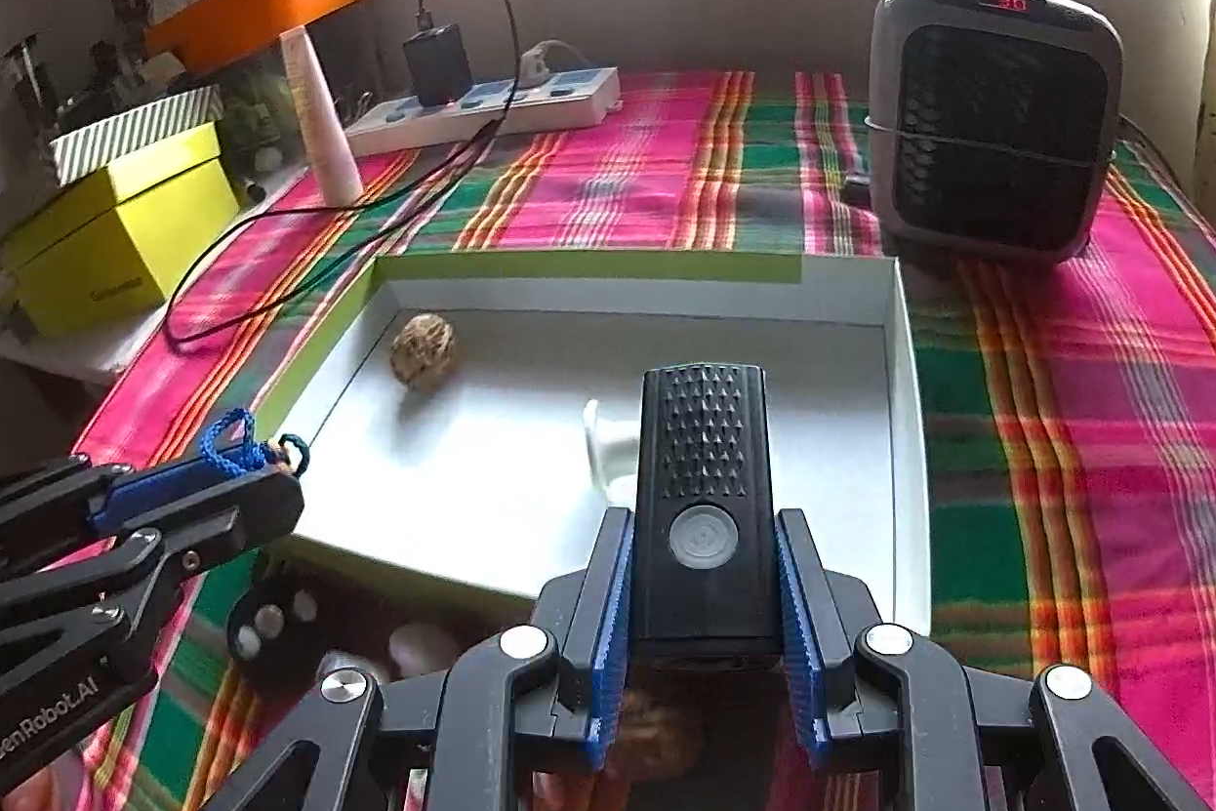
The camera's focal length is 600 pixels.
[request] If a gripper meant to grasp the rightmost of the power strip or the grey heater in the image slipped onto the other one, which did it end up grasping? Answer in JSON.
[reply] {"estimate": "the power strip"}
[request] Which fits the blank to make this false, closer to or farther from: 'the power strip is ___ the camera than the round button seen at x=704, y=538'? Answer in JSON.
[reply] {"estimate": "closer to"}
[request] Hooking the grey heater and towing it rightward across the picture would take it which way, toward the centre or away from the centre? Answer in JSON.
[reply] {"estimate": "away from the centre"}
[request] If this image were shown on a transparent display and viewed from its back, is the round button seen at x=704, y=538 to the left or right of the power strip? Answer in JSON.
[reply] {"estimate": "left"}
